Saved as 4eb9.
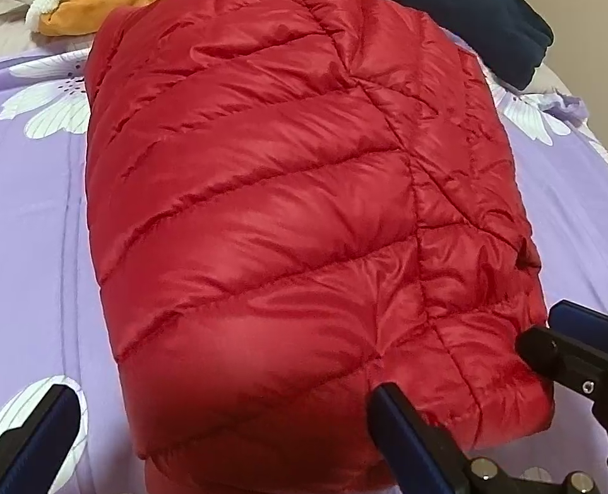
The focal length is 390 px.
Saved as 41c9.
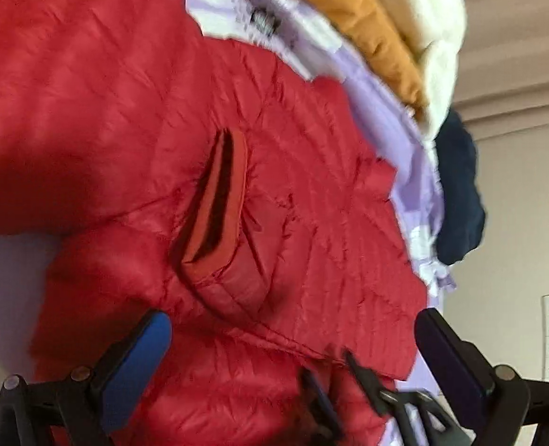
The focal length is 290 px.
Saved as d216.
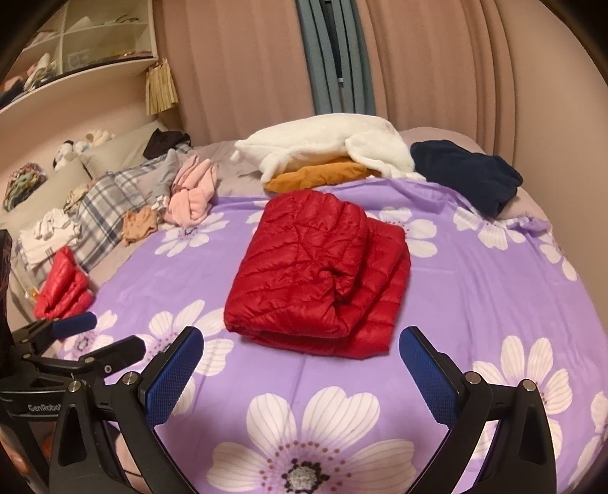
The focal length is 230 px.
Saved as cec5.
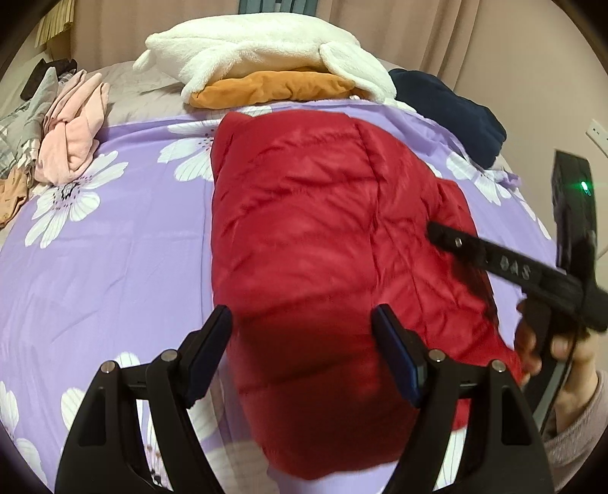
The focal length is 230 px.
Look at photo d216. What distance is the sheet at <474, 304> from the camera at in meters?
0.316 meters.
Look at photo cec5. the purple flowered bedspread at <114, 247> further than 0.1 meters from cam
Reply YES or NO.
YES.
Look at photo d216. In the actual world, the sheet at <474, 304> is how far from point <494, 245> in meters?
0.215 meters.
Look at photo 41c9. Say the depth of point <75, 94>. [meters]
0.103 meters.
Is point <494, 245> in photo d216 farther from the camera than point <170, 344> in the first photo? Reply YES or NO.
YES.
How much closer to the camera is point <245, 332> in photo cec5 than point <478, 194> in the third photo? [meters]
0.353 meters.
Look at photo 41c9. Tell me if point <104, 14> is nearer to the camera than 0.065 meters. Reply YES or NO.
NO.
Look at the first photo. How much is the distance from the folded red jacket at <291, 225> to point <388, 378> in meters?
0.059 meters.
